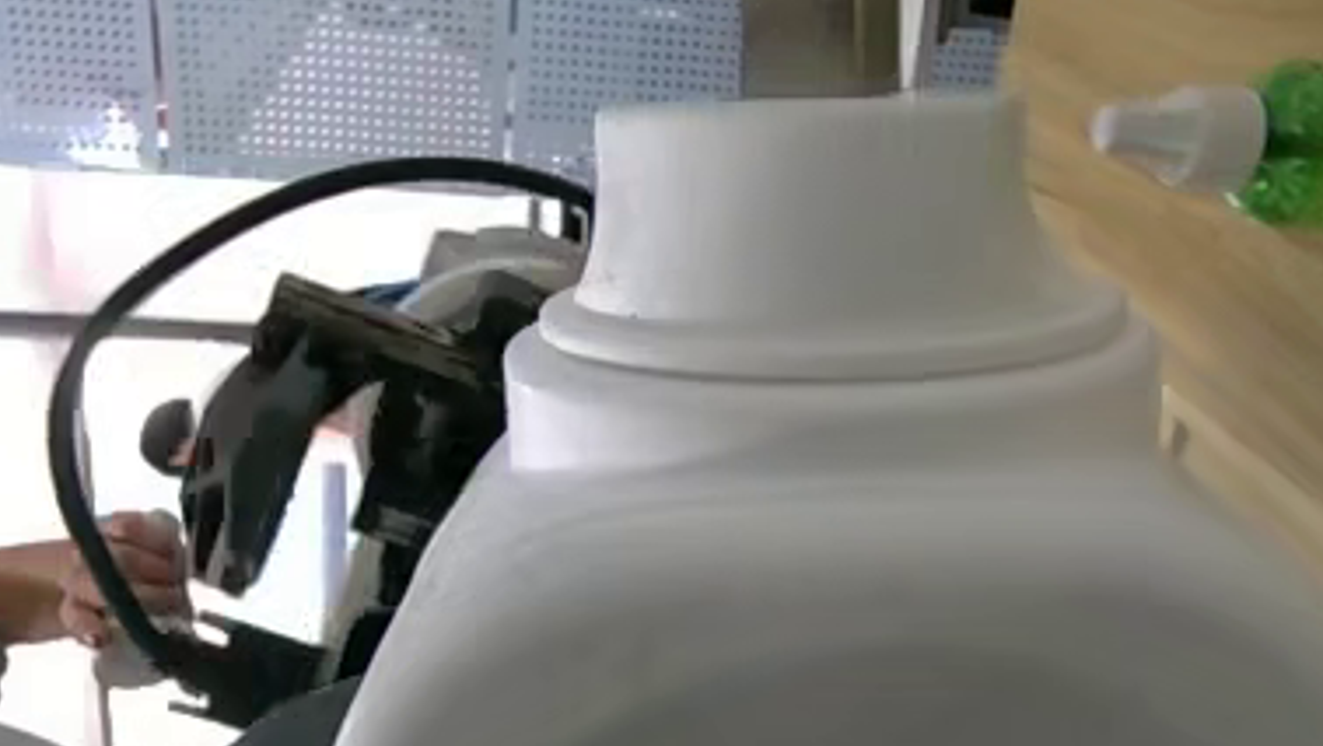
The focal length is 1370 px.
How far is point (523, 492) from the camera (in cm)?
7.2
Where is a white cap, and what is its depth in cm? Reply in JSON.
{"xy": [1202, 138], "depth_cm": 36.5}
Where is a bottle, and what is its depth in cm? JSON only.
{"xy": [1303, 148], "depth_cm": 36.0}
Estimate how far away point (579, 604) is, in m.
0.064
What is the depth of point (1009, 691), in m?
0.064
